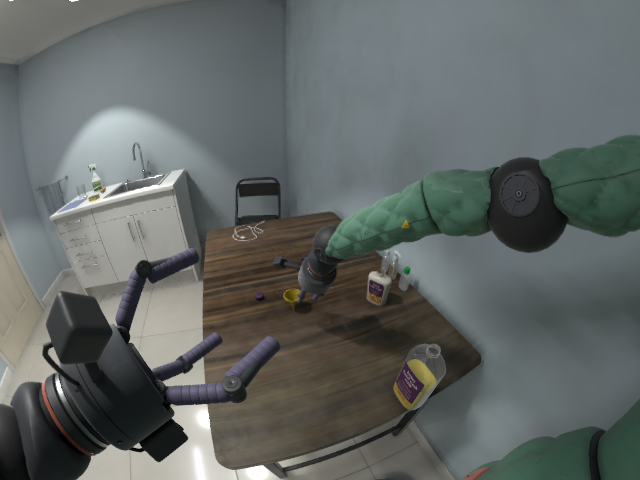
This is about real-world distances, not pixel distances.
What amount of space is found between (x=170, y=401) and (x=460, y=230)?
308 mm

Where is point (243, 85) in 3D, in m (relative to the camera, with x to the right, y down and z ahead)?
(-0.701, -1.417, 1.905)

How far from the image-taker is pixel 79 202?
1.41 metres

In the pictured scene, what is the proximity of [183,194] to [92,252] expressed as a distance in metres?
1.00

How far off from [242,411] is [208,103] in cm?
231.3

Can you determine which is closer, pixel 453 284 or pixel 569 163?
pixel 569 163

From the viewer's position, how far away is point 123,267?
1.68 meters

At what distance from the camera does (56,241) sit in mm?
1698

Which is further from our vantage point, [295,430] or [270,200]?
[270,200]

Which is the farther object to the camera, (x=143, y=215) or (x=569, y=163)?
(x=143, y=215)

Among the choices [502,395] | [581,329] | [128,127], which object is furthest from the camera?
[128,127]

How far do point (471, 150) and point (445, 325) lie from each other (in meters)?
0.53

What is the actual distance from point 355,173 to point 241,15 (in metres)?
1.99

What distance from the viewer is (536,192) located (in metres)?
0.16

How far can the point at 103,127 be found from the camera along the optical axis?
153.2 centimetres

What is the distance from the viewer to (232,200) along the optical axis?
7.846ft

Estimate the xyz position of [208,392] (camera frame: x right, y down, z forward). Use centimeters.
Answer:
(-6.9, 9.5, 12.4)

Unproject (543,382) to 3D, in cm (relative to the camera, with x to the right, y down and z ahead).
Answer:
(56.2, 35.8, 36.9)

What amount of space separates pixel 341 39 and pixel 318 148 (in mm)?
731

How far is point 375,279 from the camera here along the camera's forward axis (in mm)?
750

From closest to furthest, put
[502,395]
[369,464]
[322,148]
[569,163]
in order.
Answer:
1. [569,163]
2. [502,395]
3. [369,464]
4. [322,148]

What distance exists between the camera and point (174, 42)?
4.765ft

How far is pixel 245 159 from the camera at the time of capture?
2.25 metres
